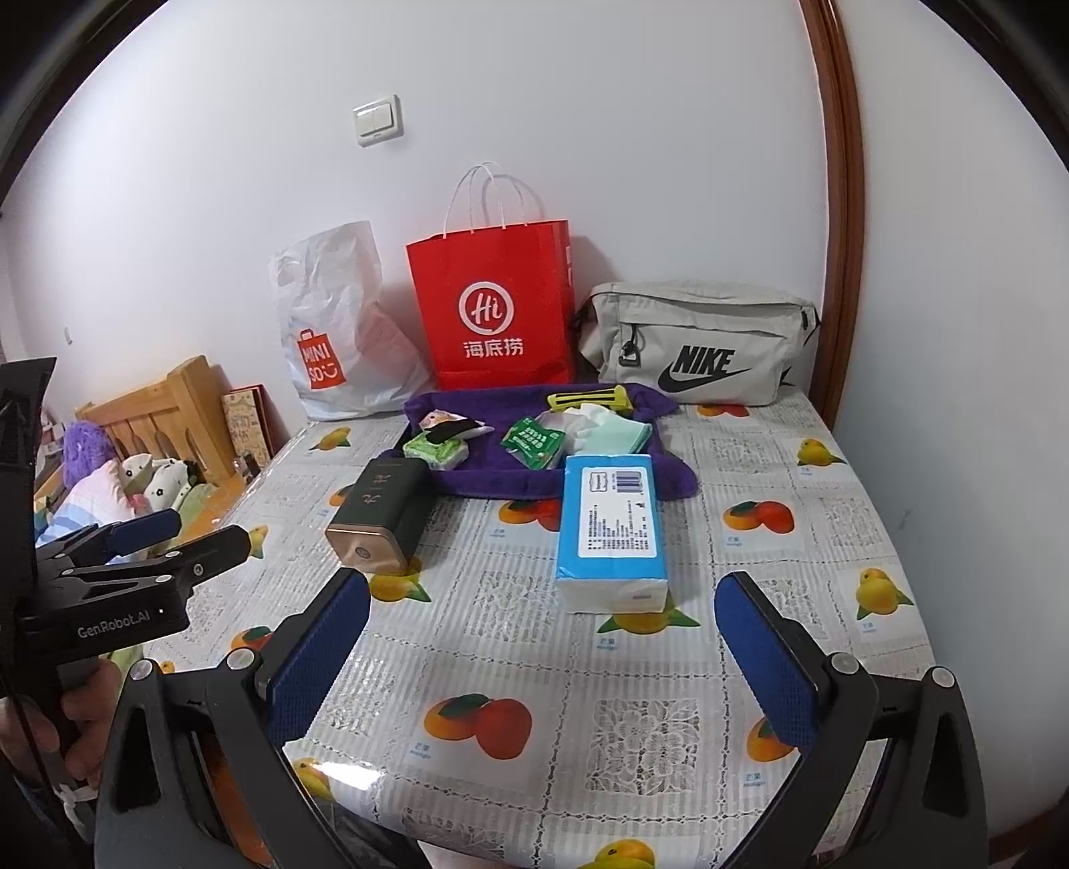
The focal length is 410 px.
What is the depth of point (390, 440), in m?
0.61
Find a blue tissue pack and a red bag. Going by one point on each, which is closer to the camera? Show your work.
Blue tissue pack: at (610, 547), depth: about 32.6 cm
Red bag: at (495, 300), depth: about 57.6 cm
Depths: 32.6 < 57.6
Answer: blue tissue pack
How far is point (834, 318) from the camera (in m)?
0.59
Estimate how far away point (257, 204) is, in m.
0.60
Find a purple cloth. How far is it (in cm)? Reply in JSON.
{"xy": [492, 472], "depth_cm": 45.5}
